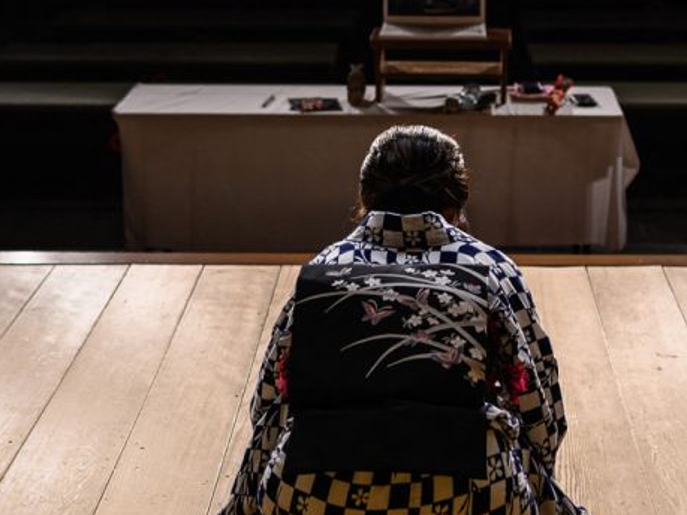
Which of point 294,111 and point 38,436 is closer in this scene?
point 38,436

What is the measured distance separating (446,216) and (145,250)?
267cm

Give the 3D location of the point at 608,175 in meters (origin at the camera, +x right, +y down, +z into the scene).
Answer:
(0.90, -0.28, 4.98)

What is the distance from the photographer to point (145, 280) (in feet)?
14.0

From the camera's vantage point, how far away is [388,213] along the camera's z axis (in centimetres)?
256

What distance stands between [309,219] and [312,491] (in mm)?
2731

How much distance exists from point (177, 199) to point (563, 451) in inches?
90.6

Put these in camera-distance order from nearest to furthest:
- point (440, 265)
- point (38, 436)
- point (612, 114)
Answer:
point (440, 265), point (38, 436), point (612, 114)

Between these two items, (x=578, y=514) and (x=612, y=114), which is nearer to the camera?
(x=578, y=514)

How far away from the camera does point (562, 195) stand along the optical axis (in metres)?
4.99

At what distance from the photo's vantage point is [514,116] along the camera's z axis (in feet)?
16.1

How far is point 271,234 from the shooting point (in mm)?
5119

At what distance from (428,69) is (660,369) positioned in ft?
5.96

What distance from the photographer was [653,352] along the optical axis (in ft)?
12.2

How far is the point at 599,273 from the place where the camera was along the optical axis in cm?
429

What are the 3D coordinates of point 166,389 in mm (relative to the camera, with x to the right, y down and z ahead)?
(-414, 311, 3529)

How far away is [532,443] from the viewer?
2.62 m

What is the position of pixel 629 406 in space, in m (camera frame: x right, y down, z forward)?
(0.66, 0.34, 3.39)

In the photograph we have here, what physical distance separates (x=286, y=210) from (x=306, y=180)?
12 centimetres

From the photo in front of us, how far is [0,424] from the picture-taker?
3.37 m

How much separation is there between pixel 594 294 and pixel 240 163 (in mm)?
1487

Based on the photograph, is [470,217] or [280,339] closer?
[280,339]

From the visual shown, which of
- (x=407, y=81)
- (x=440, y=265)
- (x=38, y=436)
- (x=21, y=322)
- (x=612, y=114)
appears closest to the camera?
(x=440, y=265)
